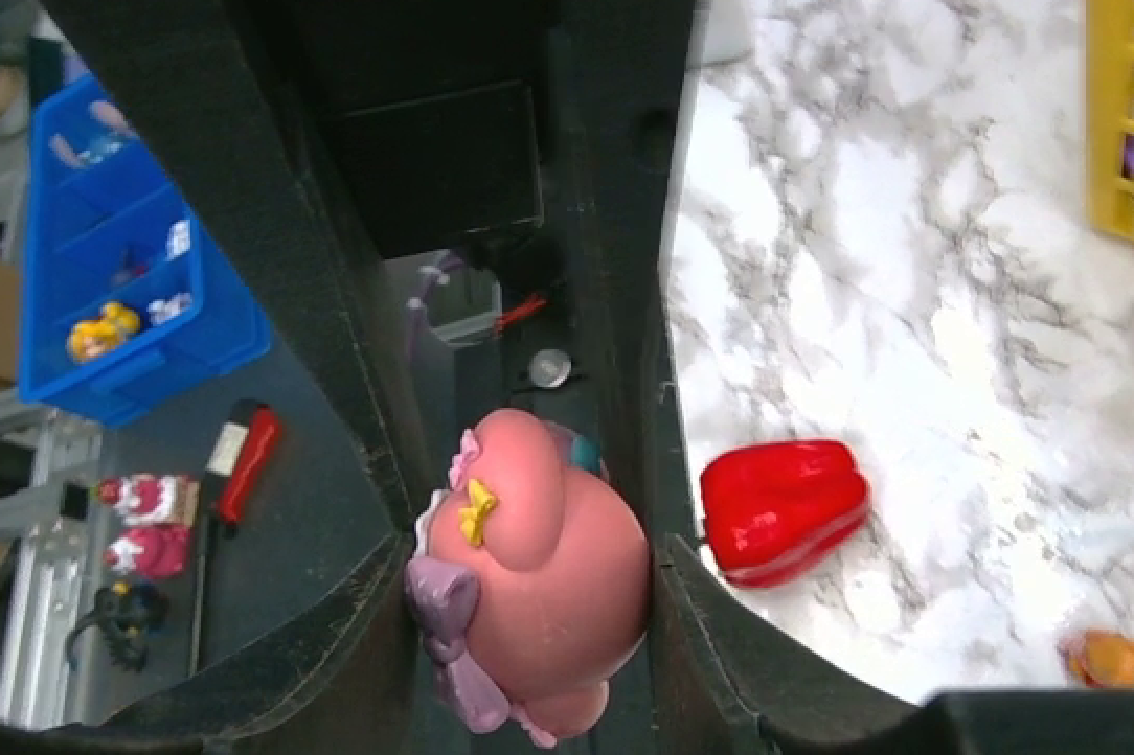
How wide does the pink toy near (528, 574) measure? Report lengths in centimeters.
About 4.1 cm across.
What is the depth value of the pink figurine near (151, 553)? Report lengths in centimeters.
Roughly 63.0 cm.
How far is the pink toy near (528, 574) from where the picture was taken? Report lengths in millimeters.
I'd say 124 mm.
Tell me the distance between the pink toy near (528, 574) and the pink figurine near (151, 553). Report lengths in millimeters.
Roughly 601 mm in a straight line.
